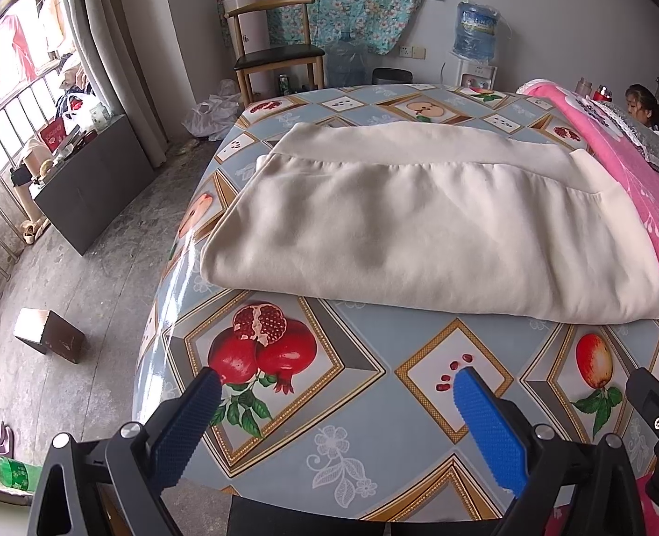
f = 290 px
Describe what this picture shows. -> Robot grippers reach toward a folded cream piece of fabric on a table with a fruit-patterned cover, in a room with a chair and a water dispenser in the background.
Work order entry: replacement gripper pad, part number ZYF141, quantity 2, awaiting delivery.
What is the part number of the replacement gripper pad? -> ZYF141
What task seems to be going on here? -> A robot seems to be folding or handling a piece of clothing on a table.
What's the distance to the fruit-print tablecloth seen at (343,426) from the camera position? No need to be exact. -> 6 inches
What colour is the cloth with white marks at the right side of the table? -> Bright pink
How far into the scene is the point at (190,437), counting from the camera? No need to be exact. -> 3 inches
